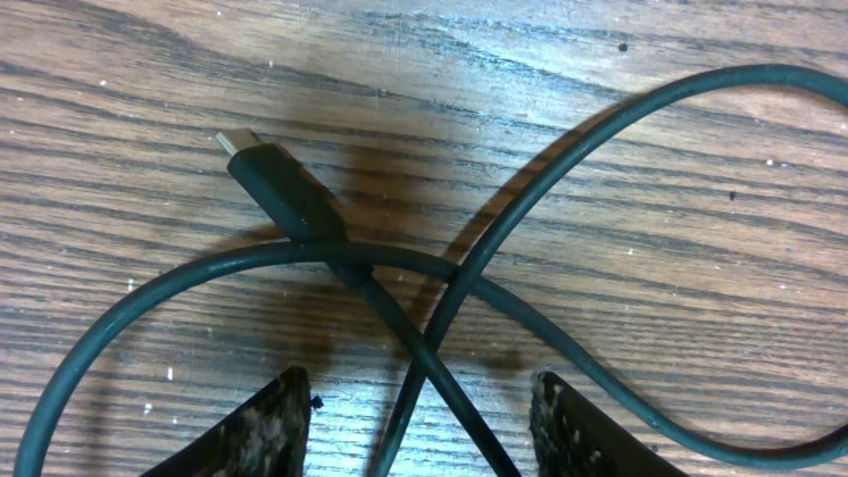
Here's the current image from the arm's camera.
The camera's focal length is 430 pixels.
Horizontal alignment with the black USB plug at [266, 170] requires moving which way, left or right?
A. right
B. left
B
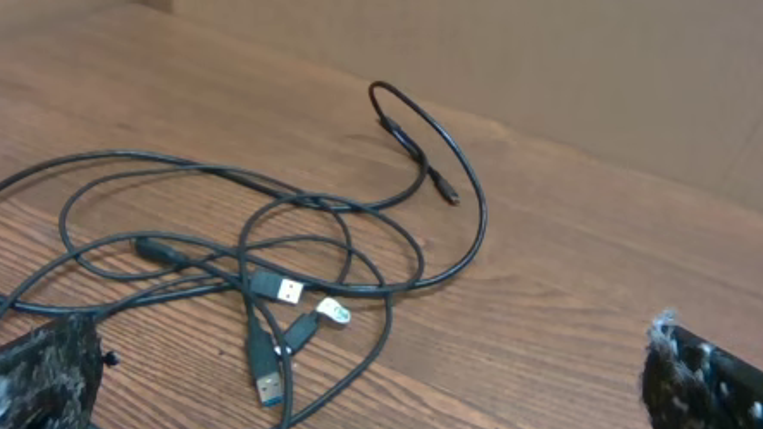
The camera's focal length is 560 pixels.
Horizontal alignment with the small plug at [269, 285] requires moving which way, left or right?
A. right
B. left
B
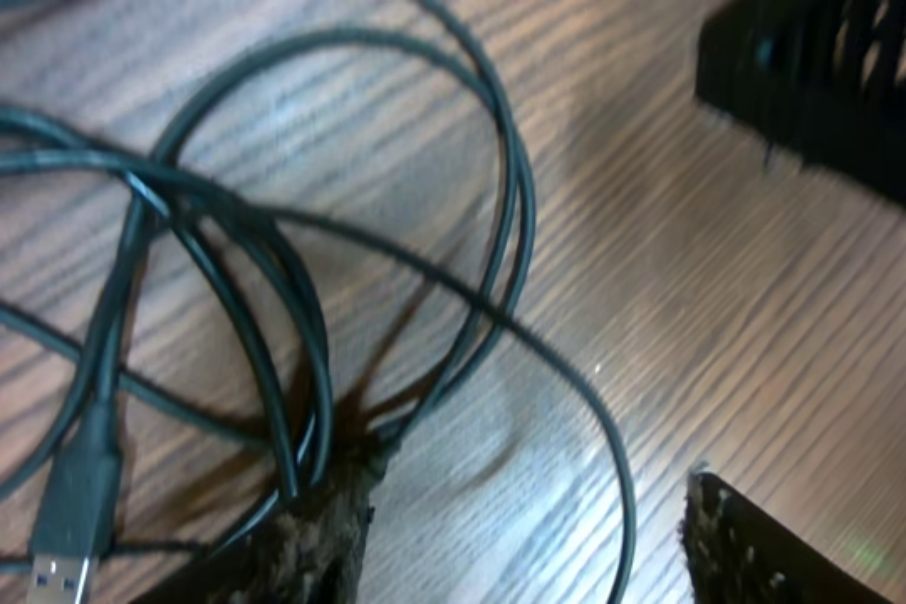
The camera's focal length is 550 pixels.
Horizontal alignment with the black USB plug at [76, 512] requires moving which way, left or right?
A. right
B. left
B
